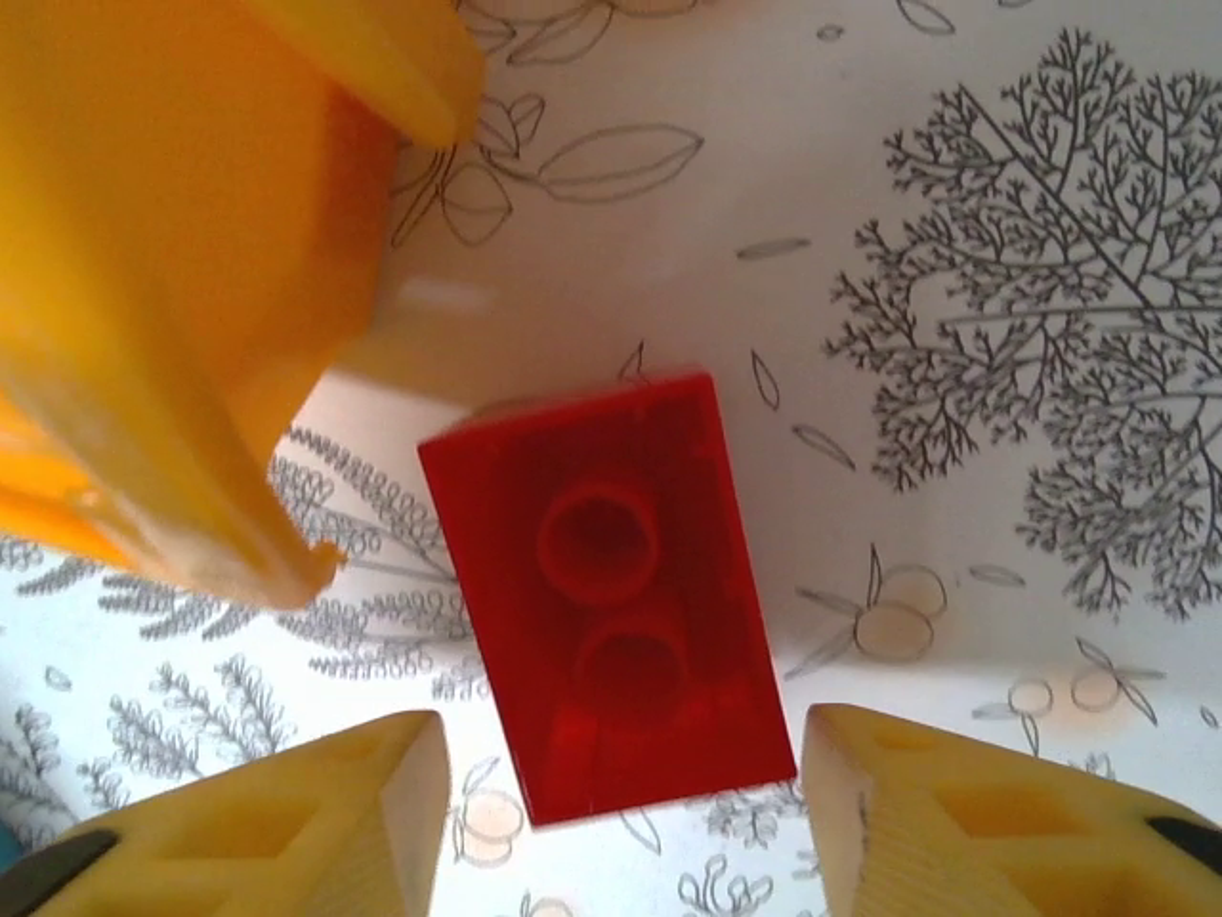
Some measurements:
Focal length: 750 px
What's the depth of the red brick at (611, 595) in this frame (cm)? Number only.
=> 8
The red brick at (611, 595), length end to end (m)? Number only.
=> 0.05
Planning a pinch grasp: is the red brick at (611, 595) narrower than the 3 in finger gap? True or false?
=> True
